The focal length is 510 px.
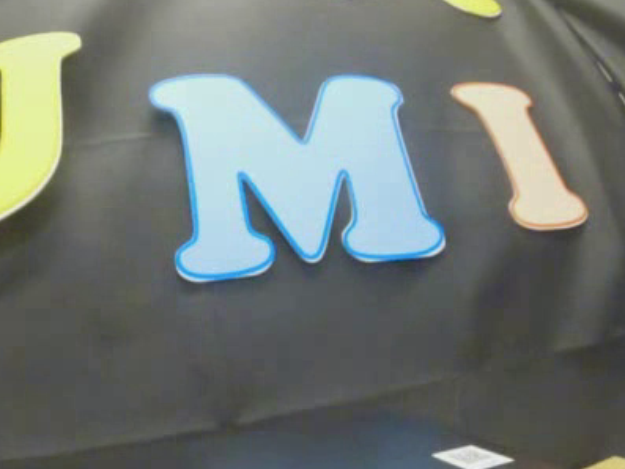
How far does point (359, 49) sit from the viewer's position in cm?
75.8

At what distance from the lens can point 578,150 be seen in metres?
0.855

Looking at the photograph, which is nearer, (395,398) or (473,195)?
(395,398)

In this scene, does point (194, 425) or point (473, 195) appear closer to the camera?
point (194, 425)

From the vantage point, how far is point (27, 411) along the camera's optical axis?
0.407 metres

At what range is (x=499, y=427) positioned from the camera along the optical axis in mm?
571

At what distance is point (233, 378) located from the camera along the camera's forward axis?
489mm

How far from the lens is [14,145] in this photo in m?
0.511

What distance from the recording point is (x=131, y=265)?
19.62 inches

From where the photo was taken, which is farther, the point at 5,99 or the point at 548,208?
the point at 548,208

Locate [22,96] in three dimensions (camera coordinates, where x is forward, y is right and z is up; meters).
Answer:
(0.541, -0.339, 0.219)

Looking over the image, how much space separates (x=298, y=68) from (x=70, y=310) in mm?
487

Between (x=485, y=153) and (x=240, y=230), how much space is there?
1.393 feet

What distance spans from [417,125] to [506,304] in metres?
0.305

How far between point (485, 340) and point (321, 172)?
31.0 cm

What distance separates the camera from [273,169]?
1.964 ft

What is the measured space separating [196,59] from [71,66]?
0.165 metres

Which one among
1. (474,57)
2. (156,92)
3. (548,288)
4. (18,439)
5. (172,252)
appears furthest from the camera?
(474,57)

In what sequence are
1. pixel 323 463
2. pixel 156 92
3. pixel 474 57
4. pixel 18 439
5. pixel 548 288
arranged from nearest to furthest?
pixel 323 463 → pixel 18 439 → pixel 156 92 → pixel 548 288 → pixel 474 57

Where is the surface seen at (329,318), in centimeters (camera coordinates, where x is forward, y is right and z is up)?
(54.8, 2.0, -10.3)

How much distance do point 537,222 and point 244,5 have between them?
567 mm

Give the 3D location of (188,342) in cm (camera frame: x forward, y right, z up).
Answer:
(48.7, -12.5, -12.3)

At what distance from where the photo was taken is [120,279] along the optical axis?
19.24 inches
